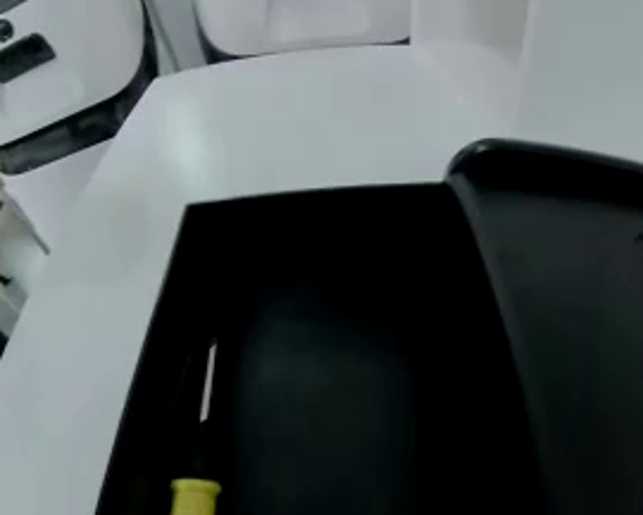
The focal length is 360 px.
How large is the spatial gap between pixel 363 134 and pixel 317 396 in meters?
0.226

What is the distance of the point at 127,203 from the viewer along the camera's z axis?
0.258m

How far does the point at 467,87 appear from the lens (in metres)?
0.383

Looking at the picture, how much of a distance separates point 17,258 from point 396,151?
6.570 ft

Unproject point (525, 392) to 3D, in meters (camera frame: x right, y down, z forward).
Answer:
(0.051, 0.029, 0.083)

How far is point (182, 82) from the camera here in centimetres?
45.3

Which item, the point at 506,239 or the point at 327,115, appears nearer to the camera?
the point at 506,239

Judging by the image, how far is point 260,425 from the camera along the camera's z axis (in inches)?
5.40

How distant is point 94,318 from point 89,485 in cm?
9.8

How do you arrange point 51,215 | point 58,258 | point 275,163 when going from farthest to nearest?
point 51,215 > point 275,163 > point 58,258

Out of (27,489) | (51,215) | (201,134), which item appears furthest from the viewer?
(51,215)

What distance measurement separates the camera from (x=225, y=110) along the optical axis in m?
0.363

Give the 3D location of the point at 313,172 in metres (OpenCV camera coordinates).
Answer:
(-0.005, -0.060, 0.267)

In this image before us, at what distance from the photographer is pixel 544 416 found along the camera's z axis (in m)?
0.078

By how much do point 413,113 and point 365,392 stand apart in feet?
0.879

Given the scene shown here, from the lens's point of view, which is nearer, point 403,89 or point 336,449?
point 336,449

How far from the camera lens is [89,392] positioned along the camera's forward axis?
144 millimetres

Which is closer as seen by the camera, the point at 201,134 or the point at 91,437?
the point at 91,437

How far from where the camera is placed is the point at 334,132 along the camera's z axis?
1.020 feet

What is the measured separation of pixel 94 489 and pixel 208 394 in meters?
0.068

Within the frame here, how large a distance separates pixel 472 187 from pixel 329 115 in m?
0.224

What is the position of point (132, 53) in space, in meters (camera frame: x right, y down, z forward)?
(-0.406, -0.510, 0.776)

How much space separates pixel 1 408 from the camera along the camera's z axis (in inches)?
5.24
